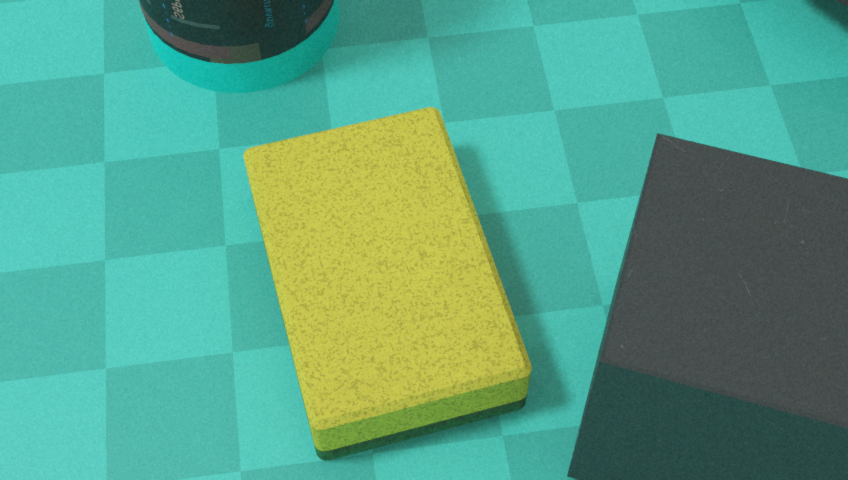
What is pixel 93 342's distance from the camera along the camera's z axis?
0.35 m

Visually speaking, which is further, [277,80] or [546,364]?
[277,80]

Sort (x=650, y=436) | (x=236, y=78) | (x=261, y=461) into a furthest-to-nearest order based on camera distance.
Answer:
(x=236, y=78) > (x=261, y=461) > (x=650, y=436)

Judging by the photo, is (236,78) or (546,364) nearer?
(546,364)

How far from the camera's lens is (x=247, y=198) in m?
0.38

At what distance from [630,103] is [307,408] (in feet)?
0.51

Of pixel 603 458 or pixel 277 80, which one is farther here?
pixel 277 80

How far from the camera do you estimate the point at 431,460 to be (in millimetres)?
331

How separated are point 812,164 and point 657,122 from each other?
0.05 m

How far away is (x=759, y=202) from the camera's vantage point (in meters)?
0.29

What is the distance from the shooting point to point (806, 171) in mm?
291

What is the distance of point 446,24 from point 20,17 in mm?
146

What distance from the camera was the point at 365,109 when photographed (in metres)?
0.39

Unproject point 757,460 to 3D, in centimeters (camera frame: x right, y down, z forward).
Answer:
(7.8, 5.2, 28.4)

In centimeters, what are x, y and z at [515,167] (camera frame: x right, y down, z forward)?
(2.9, -2.3, 38.1)

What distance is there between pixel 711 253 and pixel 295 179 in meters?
0.13

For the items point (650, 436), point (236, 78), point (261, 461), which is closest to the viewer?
point (650, 436)

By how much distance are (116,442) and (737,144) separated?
0.691ft

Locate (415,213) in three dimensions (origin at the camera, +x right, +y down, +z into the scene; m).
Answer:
(-0.002, -0.008, 0.343)

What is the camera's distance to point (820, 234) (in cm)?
28.2

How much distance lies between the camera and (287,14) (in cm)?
37.3

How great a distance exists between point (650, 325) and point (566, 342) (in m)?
0.08

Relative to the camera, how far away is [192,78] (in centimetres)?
39.5
